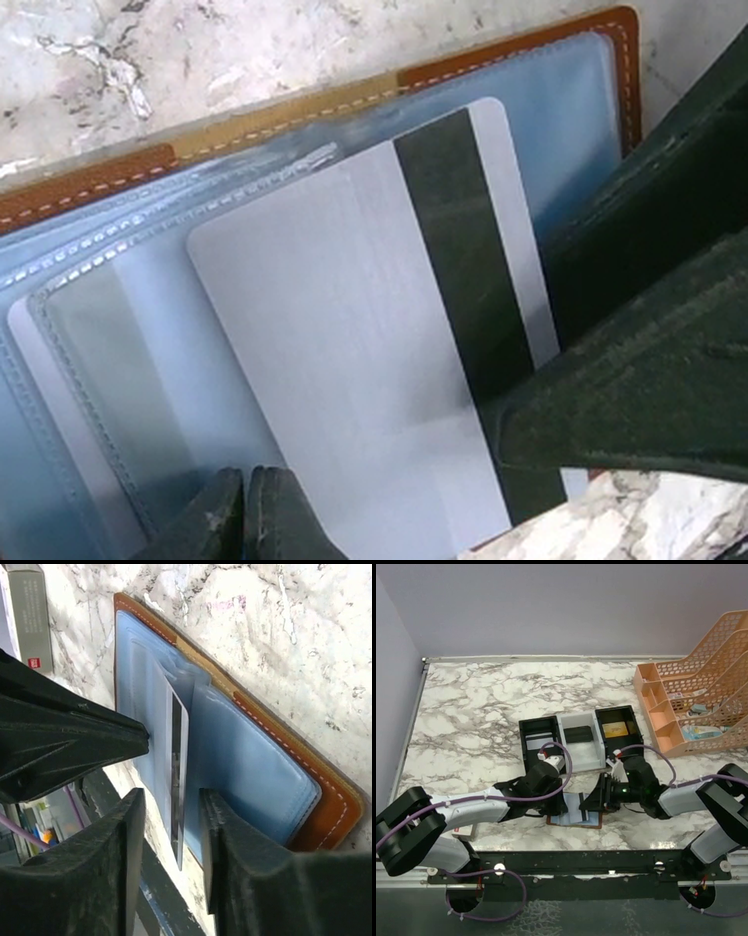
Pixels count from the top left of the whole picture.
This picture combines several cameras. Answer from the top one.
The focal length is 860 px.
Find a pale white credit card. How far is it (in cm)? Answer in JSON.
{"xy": [363, 339], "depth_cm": 14.5}
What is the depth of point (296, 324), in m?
0.141
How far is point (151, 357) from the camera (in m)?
0.134
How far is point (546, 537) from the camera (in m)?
0.211
